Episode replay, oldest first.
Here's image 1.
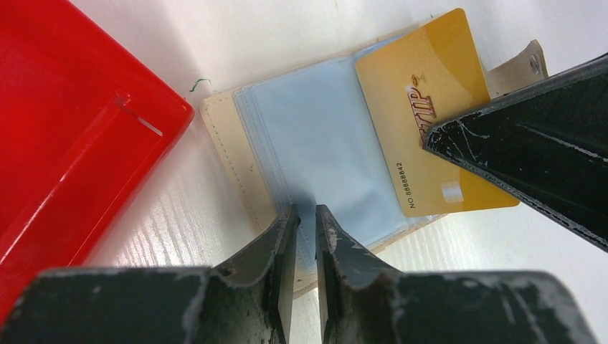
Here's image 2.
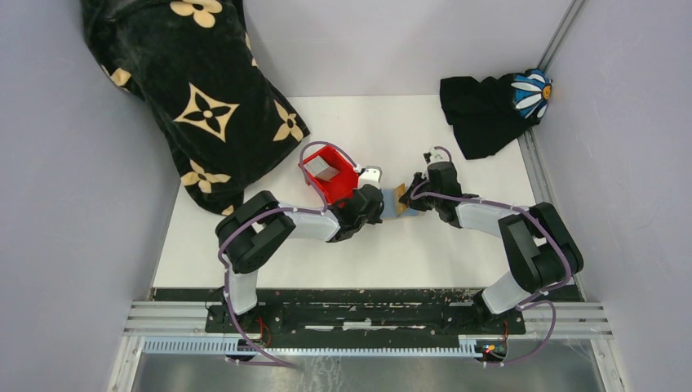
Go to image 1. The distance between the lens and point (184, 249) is 14.4cm.
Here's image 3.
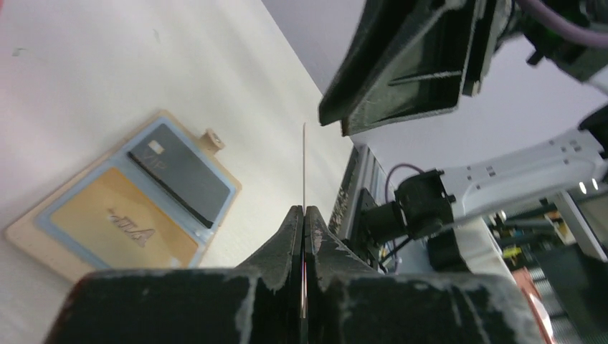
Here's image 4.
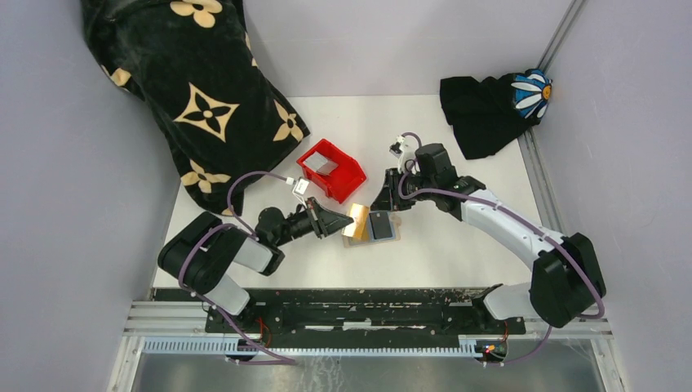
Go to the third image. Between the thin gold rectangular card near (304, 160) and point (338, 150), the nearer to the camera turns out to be the thin gold rectangular card near (304, 160).
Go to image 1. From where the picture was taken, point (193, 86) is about 14.8cm away.
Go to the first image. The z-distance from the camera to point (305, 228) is 15.5cm.
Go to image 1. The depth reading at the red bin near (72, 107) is 13.5cm.
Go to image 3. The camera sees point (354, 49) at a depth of 18.3cm.
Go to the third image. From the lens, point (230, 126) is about 35.3cm away.
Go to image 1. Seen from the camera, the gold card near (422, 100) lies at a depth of 13.9cm.
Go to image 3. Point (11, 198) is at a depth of 16.6cm.
